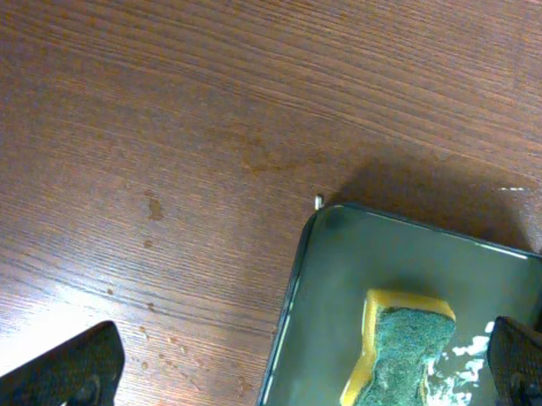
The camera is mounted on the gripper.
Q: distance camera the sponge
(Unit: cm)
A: about 24.0 centimeters
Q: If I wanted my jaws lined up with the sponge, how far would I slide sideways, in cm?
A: right: 6.5 centimeters
